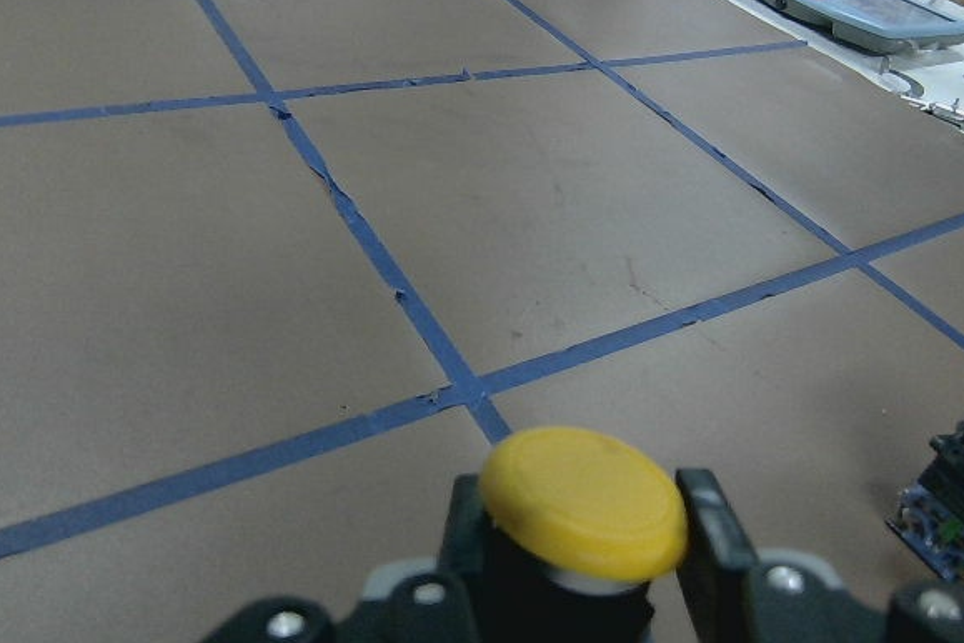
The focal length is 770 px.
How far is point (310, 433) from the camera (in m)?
0.267
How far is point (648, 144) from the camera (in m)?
0.486
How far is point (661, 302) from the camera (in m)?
0.362
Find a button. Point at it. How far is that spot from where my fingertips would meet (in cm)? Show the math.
Where the fingertips would meet: pixel (583, 523), depth ~ 16.0 cm
Button: pixel (580, 498), depth ~ 13.4 cm
Ahead = object depth - fingertip depth = 13.4 - 16.0 = -2.6 cm
Right of the fingertips ~ -0.2 cm
Down from the fingertips ~ -1.4 cm
Distance = sqrt(ahead**2 + right**2 + down**2) = sqrt((-2.6)**2 + (-0.2)**2 + (-1.4)**2) = 3.0 cm
